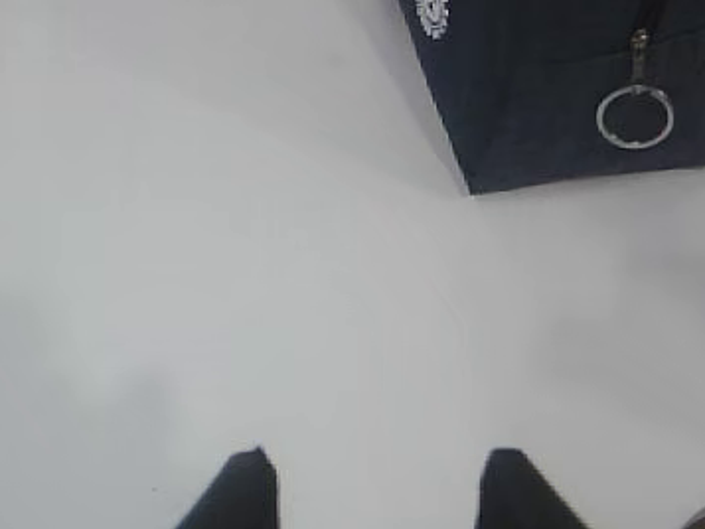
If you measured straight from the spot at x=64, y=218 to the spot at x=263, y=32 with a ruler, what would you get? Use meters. They're about 0.150 m apart.
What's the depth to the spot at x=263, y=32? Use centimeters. I'd say 52.0 cm.
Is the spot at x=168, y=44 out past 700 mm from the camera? no
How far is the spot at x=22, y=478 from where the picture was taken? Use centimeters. I'd estimate 37.7 cm.
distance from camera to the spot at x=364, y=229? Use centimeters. The spot at x=364, y=229 sits about 44.1 cm away.
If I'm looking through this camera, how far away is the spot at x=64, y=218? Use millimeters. Maybe 452 mm.
